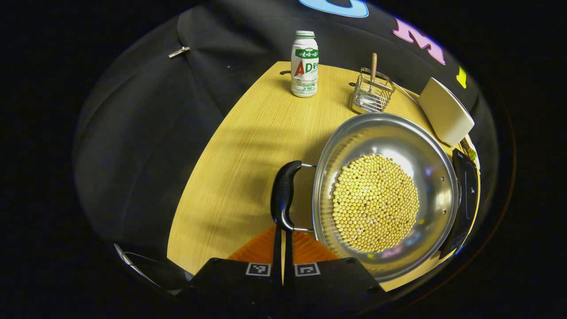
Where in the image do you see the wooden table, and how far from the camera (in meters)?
[248, 146], 0.241 meters

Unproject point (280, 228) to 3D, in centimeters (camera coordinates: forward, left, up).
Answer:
(12.3, 0.6, -7.2)

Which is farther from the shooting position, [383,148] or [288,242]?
[383,148]

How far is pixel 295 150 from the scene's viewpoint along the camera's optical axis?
23.8 centimetres

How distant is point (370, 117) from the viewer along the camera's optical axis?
169mm

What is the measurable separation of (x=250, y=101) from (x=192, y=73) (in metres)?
0.425

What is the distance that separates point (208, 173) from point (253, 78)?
61.2cm

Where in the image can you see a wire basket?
(372,92)

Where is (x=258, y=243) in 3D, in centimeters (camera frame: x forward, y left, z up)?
(10.0, 2.3, -7.6)

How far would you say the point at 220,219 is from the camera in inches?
7.06

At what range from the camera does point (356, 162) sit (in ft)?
0.691

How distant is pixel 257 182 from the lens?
210mm

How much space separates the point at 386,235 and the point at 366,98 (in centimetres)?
30.6

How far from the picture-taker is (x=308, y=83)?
0.883ft

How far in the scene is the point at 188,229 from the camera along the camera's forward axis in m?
0.165

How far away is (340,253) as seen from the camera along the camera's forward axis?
0.140 m

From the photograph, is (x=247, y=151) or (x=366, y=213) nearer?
(x=366, y=213)

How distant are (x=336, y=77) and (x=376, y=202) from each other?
44.1cm

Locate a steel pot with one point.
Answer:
[436, 177]

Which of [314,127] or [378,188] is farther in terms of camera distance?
[314,127]

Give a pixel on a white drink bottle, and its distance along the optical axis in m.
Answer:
[304, 64], 0.220 m

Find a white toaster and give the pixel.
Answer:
(445, 110)
